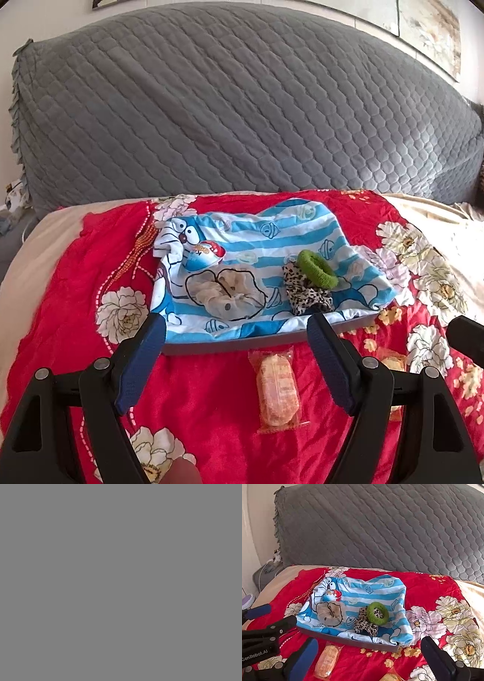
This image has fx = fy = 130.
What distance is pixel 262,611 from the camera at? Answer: 0.174m
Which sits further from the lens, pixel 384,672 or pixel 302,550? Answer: pixel 302,550
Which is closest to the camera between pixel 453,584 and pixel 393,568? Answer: pixel 453,584
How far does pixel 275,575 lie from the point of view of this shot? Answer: 0.756m
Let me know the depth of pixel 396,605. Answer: 0.345m
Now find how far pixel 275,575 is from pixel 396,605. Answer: 0.850m
